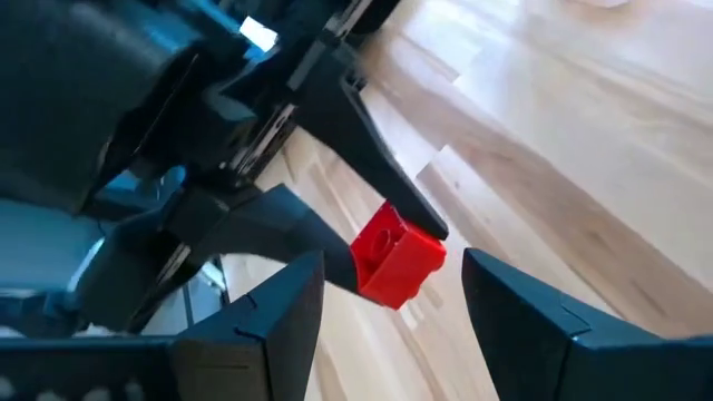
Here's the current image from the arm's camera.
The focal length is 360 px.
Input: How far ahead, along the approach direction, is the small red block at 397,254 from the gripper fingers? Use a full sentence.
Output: Looking down the gripper's axis, the fingertips are behind the small red block at 397,254 by 2.4 centimetres.
